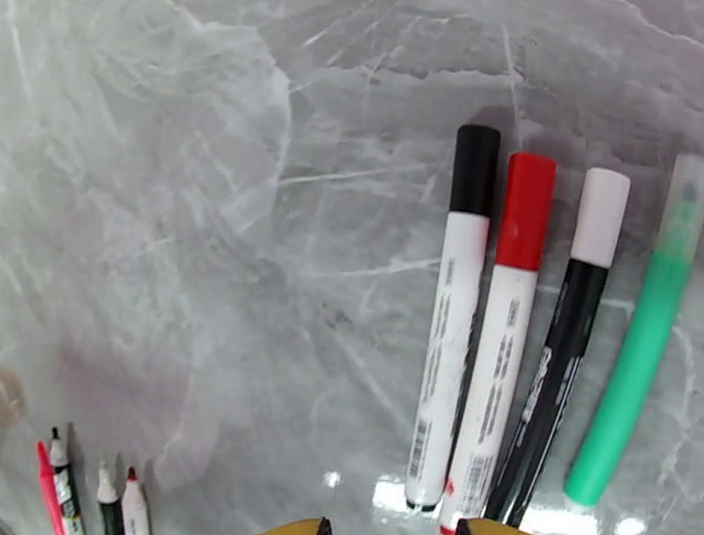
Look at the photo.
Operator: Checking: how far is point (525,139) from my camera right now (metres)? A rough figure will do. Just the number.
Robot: 0.17
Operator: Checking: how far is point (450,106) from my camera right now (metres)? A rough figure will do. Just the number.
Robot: 0.18
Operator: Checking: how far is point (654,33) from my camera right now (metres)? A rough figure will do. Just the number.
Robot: 0.15
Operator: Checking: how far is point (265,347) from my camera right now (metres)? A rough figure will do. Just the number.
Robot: 0.22
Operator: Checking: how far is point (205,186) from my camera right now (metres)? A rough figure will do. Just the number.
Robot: 0.23
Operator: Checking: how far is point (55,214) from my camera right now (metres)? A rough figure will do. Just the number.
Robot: 0.28
